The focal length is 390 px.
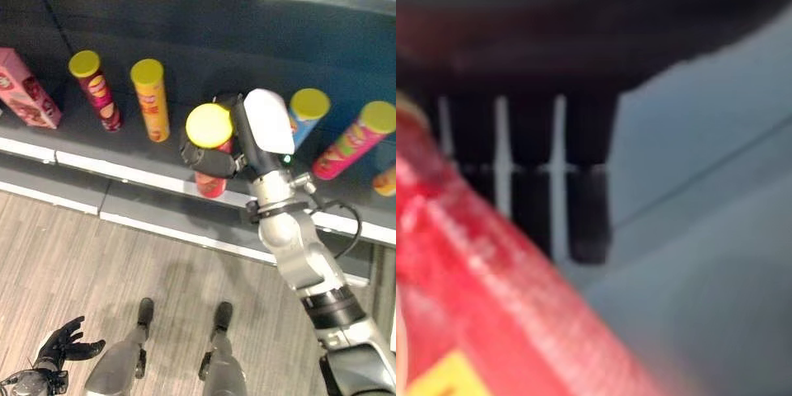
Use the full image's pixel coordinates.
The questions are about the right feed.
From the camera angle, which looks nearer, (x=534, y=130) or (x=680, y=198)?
(x=534, y=130)

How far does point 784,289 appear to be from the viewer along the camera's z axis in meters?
0.402

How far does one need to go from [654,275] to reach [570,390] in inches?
14.22

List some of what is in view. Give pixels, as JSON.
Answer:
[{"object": "red can", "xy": [484, 353]}]

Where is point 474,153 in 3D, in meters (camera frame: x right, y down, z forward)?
(-0.034, -0.013, 0.107)

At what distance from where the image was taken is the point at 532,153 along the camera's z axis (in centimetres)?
11.4

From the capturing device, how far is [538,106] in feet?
0.342

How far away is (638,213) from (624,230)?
25 millimetres

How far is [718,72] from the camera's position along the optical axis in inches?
14.93

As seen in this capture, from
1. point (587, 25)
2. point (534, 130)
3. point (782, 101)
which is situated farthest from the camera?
point (782, 101)

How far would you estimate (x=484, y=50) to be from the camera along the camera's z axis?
0.213 feet

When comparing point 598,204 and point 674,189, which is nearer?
point 598,204

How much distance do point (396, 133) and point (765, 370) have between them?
432 mm

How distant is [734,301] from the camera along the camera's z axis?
16.47 inches

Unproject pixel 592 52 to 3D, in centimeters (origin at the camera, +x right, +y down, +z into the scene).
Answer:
(0.0, -2.8, 7.5)

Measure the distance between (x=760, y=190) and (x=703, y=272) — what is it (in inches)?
3.77

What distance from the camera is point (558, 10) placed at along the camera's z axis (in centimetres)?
6.0

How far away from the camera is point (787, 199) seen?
0.386m
